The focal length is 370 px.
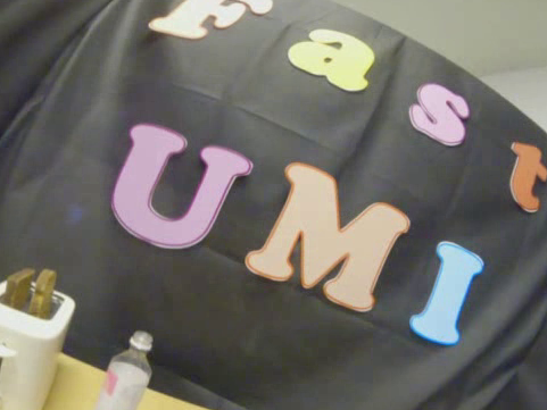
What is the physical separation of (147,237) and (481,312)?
3.187ft

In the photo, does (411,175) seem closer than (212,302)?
No

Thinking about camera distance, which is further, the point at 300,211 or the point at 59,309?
the point at 300,211

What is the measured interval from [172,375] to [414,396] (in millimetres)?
653

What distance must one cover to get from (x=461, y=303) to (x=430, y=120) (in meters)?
0.638

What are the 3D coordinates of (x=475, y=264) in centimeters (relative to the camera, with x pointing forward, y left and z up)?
(98.0, -60.1, -16.3)

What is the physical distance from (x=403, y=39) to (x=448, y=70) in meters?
0.199

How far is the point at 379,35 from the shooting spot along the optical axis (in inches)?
44.60

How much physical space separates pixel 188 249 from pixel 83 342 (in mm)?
382

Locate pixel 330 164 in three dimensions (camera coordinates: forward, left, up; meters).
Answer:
(0.969, -0.147, 0.127)

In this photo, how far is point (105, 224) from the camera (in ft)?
2.798

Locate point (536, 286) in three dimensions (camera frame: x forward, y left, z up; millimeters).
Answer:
(963, -854, -231)

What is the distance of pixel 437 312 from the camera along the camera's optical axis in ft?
3.021

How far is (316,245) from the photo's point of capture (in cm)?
91.4

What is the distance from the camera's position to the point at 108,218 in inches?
33.75

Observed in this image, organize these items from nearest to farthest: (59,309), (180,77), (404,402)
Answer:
(59,309) < (404,402) < (180,77)

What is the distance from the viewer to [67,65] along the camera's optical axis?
0.939m

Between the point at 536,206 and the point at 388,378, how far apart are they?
0.872 metres

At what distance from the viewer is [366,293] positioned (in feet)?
2.966

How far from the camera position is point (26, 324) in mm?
392

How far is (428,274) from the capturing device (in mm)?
948

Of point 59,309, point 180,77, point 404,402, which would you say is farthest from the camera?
point 180,77

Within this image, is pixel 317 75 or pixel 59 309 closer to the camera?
pixel 59 309
